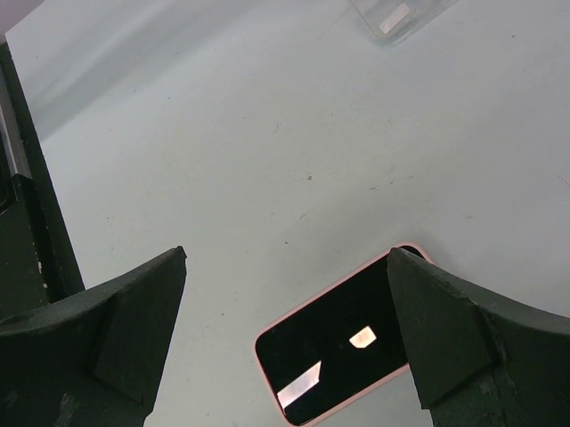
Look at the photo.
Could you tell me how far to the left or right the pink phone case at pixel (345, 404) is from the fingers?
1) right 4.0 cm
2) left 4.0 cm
1
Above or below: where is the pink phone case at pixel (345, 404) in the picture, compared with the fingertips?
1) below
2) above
1
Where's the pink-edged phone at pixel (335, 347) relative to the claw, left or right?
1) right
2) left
1
